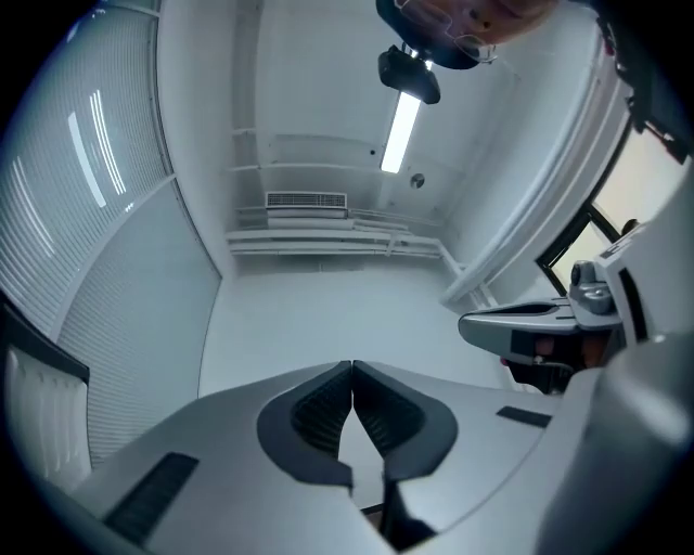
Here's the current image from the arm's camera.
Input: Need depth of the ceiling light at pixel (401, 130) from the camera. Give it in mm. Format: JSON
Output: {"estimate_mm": 1197}
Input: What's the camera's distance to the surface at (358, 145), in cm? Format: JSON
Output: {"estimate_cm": 187.6}
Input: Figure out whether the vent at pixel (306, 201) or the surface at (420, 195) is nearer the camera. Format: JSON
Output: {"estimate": "vent at pixel (306, 201)"}
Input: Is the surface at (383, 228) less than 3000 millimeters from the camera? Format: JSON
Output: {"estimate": true}
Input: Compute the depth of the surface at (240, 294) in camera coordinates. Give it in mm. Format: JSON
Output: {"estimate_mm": 1687}
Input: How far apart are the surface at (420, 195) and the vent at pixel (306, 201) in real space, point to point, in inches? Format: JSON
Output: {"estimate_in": 70.3}
